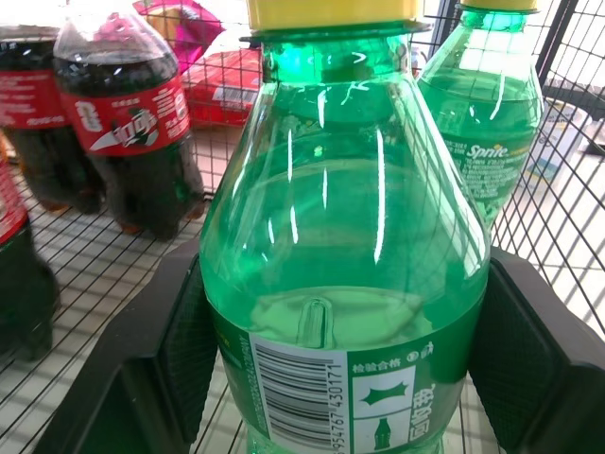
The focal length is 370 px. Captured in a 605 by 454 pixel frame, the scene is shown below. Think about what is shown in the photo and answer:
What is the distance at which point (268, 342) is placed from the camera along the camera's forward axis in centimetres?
6.1

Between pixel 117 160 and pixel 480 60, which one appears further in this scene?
pixel 117 160

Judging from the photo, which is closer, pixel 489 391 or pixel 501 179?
pixel 489 391

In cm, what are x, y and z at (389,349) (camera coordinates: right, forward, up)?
(1.5, 5.9, -1.9)

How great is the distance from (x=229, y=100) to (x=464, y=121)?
27.9cm

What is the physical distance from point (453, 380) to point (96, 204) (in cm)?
27.1

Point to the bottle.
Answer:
[344,274]

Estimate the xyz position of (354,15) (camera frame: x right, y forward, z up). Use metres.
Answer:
(0.008, 0.055, 0.032)

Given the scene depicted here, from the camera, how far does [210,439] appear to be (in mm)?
151

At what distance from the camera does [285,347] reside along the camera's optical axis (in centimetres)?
6.0

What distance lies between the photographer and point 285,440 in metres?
0.073

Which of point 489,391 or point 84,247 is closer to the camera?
point 489,391

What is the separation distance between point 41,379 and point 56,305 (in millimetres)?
35

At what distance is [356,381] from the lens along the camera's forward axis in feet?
0.199

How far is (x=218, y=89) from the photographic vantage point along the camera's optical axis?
394 millimetres

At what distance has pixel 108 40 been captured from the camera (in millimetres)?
192

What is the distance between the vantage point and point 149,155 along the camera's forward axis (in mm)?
216

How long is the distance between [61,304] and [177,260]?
18.1cm
